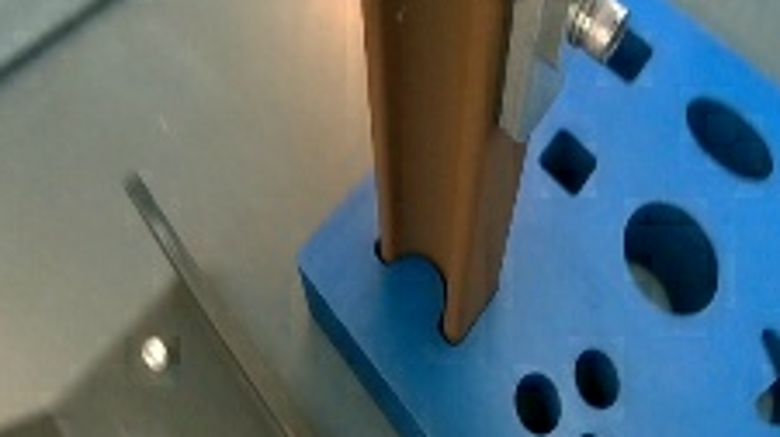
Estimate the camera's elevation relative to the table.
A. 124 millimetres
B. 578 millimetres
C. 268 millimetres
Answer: C
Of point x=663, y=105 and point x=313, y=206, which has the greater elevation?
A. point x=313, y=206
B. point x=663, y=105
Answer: B
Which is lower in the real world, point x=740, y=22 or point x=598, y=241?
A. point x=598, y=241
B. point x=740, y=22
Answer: B
